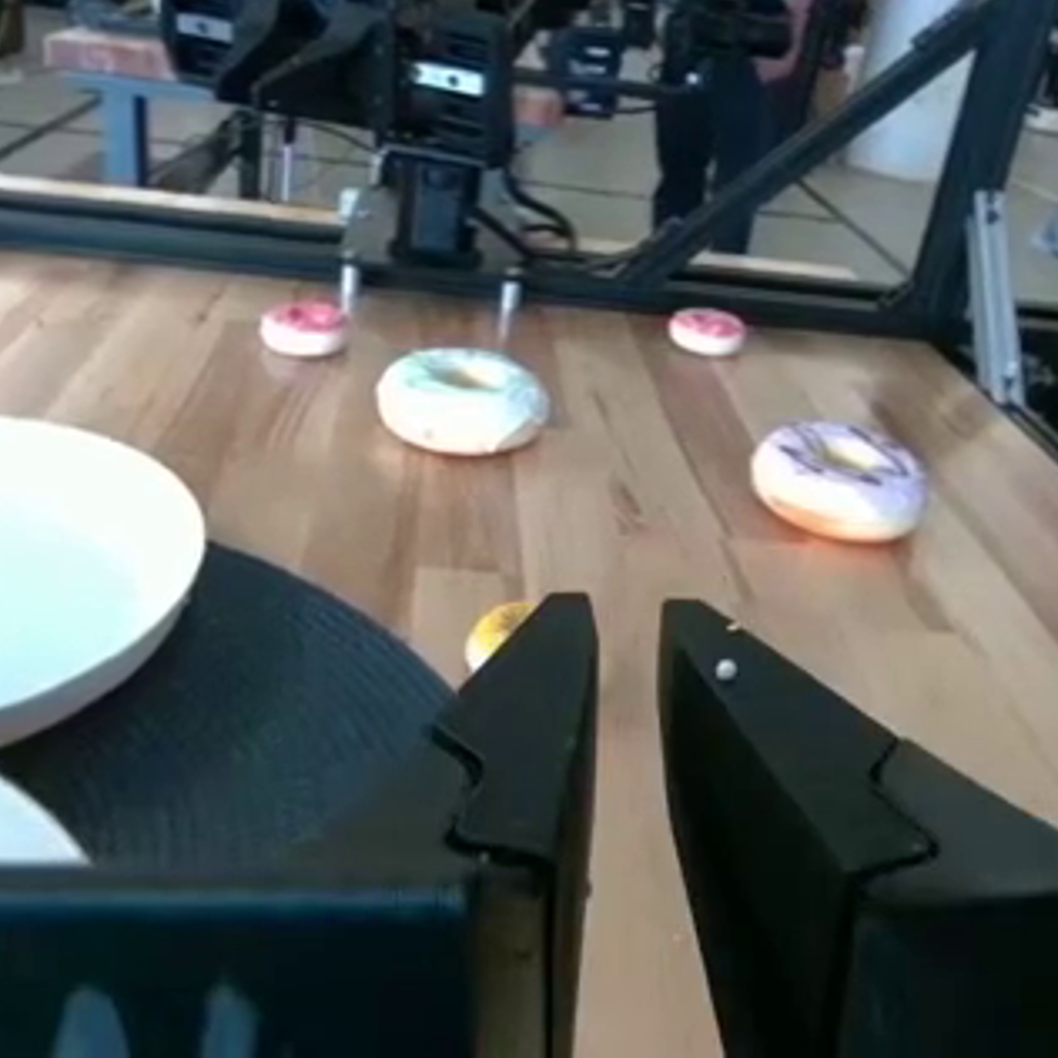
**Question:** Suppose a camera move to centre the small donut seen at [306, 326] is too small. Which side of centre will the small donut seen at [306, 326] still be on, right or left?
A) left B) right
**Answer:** A

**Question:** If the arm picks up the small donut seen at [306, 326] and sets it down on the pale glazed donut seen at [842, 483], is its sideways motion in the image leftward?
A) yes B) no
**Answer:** B

